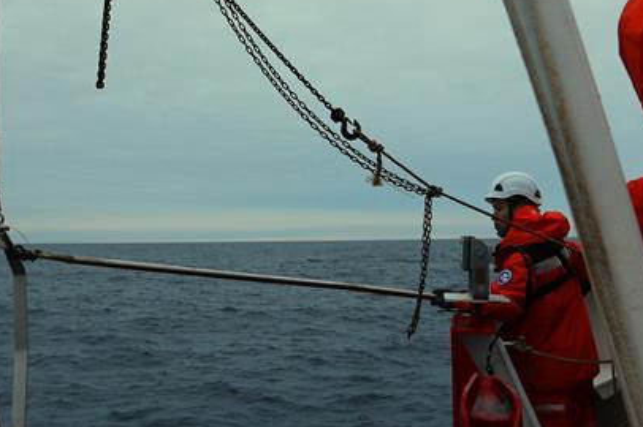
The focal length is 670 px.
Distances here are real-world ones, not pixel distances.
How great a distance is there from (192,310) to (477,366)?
93.0ft

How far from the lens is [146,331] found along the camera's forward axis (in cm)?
2422

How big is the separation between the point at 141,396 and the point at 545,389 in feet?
33.9

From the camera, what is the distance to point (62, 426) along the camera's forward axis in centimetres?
1130

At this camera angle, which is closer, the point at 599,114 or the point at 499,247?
the point at 599,114

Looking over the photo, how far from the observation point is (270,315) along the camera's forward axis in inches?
1194

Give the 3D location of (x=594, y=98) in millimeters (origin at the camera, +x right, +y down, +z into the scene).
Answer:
(454, -196, 1147)

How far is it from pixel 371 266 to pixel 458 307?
6356 centimetres

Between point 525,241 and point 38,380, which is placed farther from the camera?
point 38,380

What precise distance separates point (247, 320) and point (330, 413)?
16.2 meters

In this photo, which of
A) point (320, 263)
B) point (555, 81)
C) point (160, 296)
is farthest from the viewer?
point (320, 263)

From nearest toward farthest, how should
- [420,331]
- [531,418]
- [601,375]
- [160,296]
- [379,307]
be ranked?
1. [531,418]
2. [601,375]
3. [420,331]
4. [379,307]
5. [160,296]

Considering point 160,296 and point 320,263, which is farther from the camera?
point 320,263

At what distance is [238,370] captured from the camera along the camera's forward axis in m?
16.6

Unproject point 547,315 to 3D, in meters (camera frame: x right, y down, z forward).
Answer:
(1.60, 0.71, 5.04)

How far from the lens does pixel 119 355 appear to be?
736 inches

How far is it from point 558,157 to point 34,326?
1082 inches

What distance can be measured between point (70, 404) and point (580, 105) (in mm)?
13373

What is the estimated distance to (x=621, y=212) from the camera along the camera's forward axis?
3.71 feet

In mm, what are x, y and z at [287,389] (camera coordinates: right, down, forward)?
(-756, 3626, 14451)

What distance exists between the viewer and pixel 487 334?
4705 mm

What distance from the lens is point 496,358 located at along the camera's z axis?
4.74 metres

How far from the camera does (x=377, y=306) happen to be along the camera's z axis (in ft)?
114
